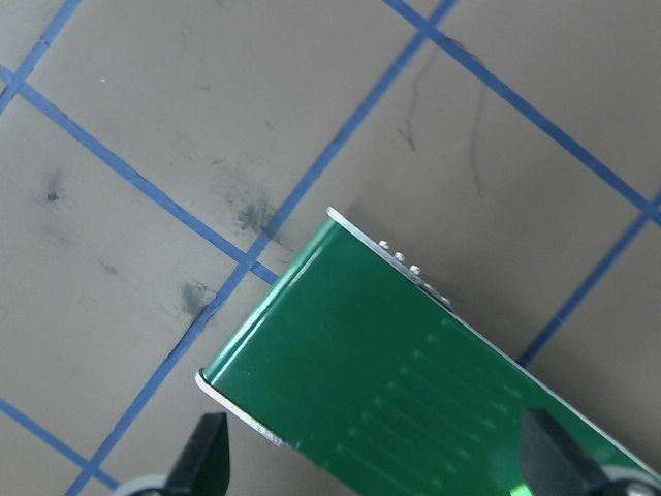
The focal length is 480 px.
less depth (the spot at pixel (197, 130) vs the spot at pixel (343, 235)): the spot at pixel (343, 235)
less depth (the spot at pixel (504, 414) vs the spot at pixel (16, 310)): the spot at pixel (504, 414)
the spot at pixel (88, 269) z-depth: 40.8 cm
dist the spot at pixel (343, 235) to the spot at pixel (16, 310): 30.1 cm
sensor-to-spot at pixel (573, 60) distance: 38.6 cm
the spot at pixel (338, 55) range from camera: 38.7 cm
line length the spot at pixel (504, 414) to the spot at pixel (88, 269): 35.5 cm
